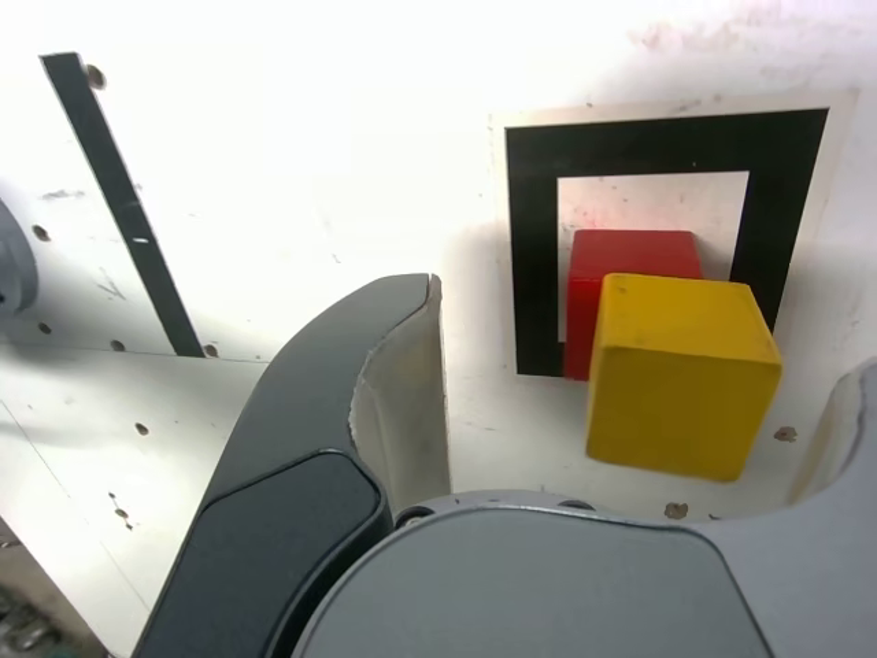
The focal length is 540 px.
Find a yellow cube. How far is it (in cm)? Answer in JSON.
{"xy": [678, 379], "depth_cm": 13.1}
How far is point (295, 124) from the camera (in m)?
0.205
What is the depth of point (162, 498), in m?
0.383
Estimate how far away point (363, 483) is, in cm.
7.0
